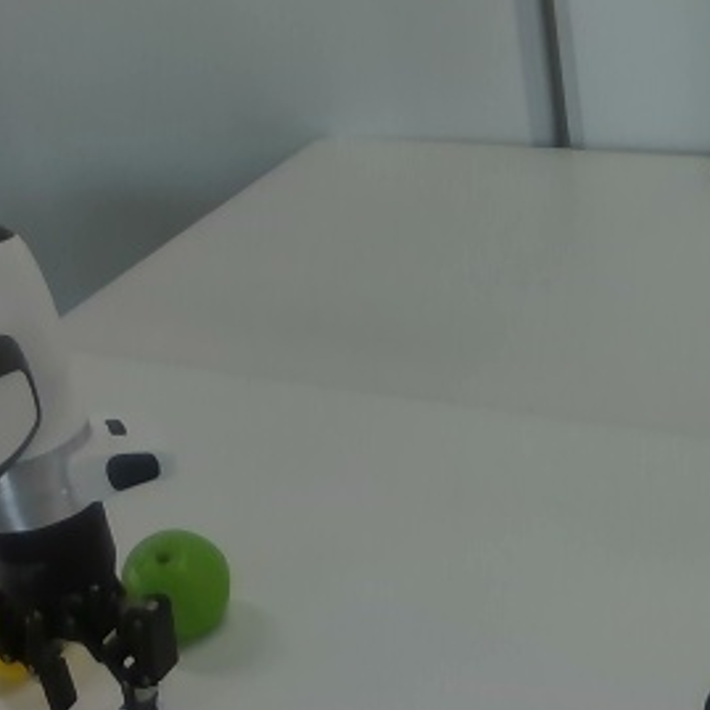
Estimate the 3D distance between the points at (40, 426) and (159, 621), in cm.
15.7
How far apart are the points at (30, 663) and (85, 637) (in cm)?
6.9
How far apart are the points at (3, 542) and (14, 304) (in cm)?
15.9
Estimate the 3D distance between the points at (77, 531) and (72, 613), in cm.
6.5
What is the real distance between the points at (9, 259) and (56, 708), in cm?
34.2
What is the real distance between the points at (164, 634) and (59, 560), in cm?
8.8
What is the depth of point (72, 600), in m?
1.035
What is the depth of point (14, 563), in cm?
99.6
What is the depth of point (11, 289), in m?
0.912
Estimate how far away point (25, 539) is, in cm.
98.8
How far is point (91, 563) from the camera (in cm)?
101.3
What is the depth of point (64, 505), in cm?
97.7
